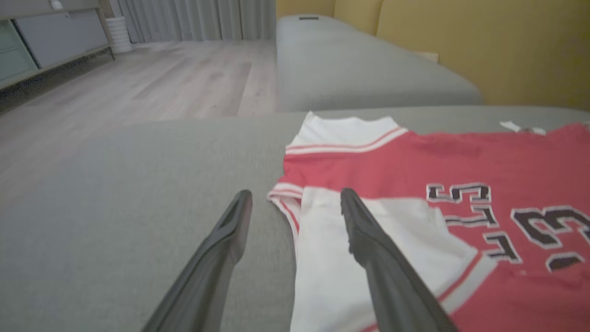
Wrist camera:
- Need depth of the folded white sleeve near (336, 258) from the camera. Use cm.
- 16 cm
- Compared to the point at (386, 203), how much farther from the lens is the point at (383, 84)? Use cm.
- 41 cm
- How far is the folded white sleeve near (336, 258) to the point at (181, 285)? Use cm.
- 12 cm
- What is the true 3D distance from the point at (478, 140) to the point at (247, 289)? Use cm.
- 33 cm
